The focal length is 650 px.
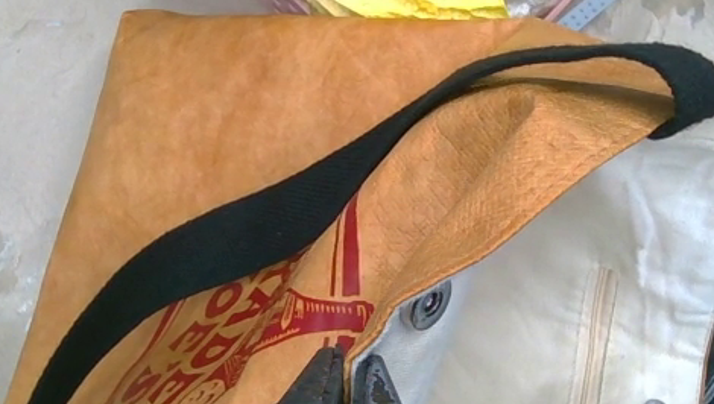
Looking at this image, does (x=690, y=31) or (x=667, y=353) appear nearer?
(x=667, y=353)

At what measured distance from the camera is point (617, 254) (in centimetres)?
33.4

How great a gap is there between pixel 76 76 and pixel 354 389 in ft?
1.21

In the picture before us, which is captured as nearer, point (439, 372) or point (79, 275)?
point (79, 275)

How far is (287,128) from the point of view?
0.964 ft

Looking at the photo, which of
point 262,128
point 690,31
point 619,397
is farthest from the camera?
point 690,31

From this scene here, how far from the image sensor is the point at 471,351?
1.252ft

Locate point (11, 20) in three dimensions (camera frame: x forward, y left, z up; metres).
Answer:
(0.429, 0.217, 0.113)

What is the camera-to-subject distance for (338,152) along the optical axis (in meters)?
0.26

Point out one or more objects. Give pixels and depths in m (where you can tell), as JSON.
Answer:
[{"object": "black strap", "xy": [234, 237]}, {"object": "tote", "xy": [219, 131], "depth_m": 0.305}]

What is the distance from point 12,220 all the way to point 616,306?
36.3cm

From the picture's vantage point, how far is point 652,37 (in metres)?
0.45

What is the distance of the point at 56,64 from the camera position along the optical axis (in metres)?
0.43

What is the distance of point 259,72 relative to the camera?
0.30 metres

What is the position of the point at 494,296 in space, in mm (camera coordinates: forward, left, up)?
(381, -81, -56)

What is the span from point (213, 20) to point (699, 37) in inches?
13.17

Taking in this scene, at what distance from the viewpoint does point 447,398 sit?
0.38m

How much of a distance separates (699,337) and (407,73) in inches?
8.38
